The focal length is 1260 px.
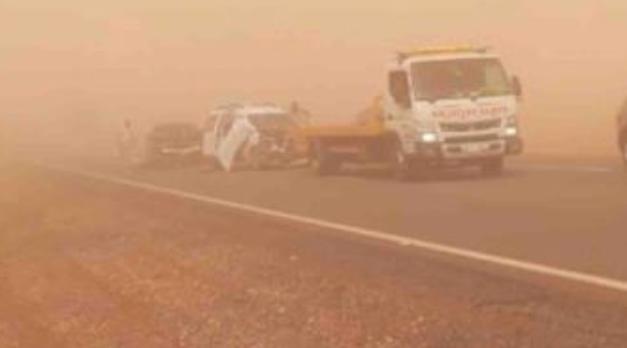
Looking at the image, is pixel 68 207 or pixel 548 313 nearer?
pixel 548 313

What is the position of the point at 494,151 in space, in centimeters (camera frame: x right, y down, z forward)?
(381, -50, 2742)

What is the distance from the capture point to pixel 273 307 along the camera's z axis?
11620mm

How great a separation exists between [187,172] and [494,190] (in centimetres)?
1972

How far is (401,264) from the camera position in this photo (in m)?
13.6

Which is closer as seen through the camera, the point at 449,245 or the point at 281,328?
the point at 281,328

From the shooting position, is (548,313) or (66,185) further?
(66,185)

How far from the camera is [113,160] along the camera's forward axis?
66.4 m

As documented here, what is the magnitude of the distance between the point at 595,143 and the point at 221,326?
130 ft

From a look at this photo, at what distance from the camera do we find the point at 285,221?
20.2 meters

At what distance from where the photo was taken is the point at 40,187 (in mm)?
39543

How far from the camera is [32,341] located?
36.5 feet

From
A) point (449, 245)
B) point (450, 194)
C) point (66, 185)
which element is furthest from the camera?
point (66, 185)

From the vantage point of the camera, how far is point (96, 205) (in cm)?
2735

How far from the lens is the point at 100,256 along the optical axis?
17.3m

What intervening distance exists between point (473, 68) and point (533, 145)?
2338cm

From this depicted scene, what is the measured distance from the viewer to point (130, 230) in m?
20.6

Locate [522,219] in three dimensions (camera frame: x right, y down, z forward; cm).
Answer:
(287, 61, 1801)

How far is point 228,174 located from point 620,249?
24574 mm

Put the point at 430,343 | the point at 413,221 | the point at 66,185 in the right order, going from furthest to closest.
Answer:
the point at 66,185, the point at 413,221, the point at 430,343

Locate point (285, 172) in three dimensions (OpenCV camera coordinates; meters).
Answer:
(-0.82, -0.06, 36.12)

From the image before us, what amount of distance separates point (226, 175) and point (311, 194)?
11.4 meters

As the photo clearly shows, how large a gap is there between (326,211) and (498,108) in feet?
23.3
